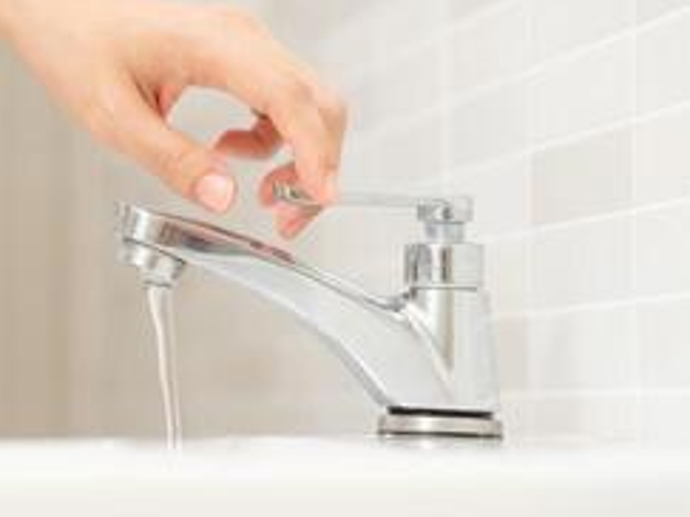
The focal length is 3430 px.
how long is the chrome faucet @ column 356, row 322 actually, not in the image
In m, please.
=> Roughly 0.155 m at its longest.
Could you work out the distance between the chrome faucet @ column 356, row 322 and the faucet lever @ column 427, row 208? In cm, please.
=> Roughly 5.2 cm.
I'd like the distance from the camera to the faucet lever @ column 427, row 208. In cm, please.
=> I'd estimate 132.6 cm.
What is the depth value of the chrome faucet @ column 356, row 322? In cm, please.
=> The camera is 132.9 cm from the chrome faucet @ column 356, row 322.
